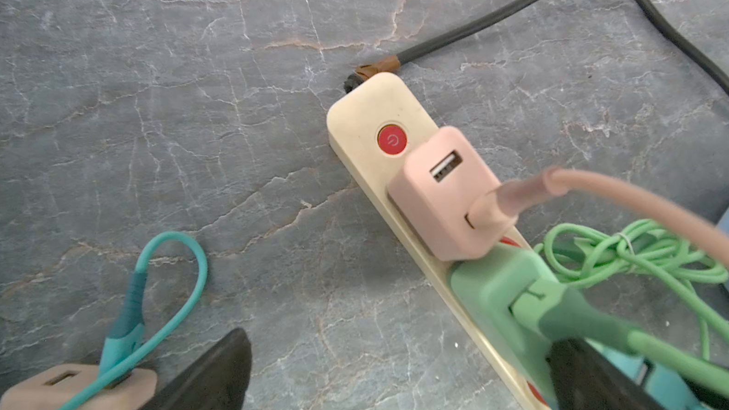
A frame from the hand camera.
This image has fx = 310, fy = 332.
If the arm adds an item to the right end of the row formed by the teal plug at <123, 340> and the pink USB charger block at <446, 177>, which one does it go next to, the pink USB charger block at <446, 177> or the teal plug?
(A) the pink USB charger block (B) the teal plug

(A)

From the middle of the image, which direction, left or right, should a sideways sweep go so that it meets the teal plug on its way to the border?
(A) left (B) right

(A)

